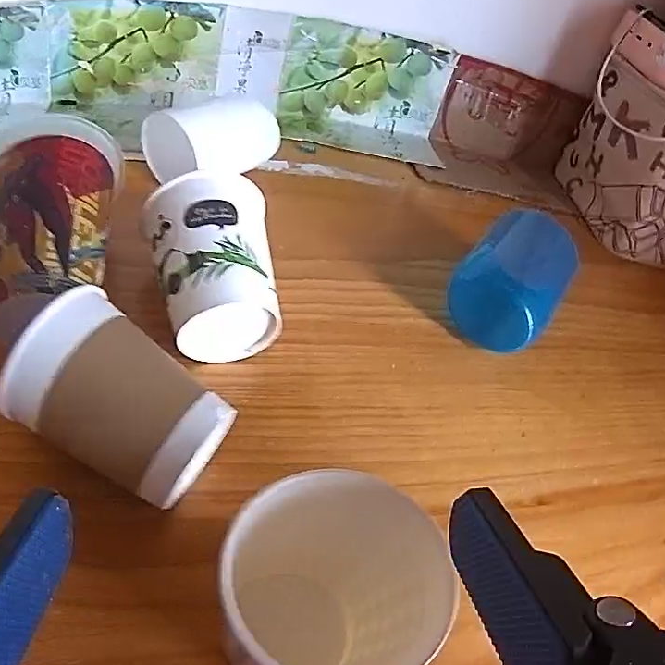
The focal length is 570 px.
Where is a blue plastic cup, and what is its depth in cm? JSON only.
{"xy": [511, 282], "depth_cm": 31.0}
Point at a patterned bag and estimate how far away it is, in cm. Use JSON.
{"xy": [659, 189], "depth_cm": 40.1}
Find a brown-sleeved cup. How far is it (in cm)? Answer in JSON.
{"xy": [115, 399], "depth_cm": 21.3}
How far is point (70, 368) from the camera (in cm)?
21.2
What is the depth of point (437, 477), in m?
0.278
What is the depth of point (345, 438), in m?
0.284
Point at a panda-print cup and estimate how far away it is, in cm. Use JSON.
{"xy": [217, 273], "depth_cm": 26.9}
